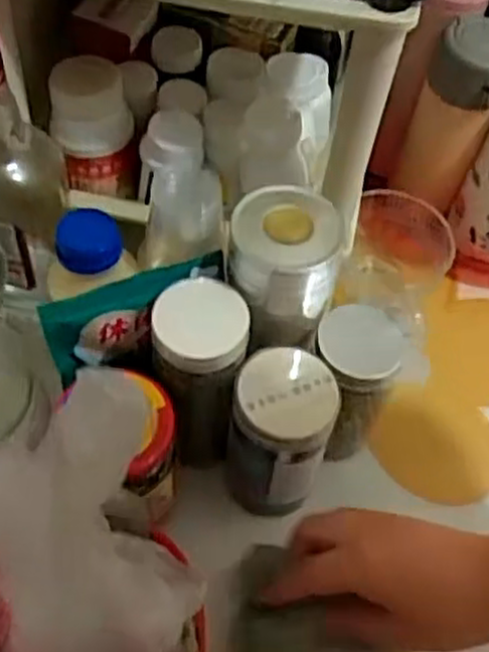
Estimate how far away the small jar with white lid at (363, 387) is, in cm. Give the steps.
Edges: (339, 305), (352, 455)
Actual size ≈ 10.6 cm
Size in the image = √((352 − 339)² + (455 − 305)²) = 151 px
Focal length ≈ 770 px
Distance from the camera = focal length × actual size / size in the image = 770 × 10.6 / 151 = 54.1 cm
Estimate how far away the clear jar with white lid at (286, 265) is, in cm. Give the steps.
Edges: (286, 185), (286, 345)
Actual size ≈ 10.2 cm
Size in the image = 345 − 185 = 160 px
Distance from the camera = focal length × actual size / size in the image = 770 × 10.2 / 160 = 49.1 cm
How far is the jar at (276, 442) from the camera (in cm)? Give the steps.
Edges: (292, 347), (272, 517)
Actual size ≈ 11.4 cm
Size in the image = √((292 − 272)² + (517 − 347)²) = 171 px
Distance from the camera = focal length × actual size / size in the image = 770 × 11.4 / 171 = 51.3 cm
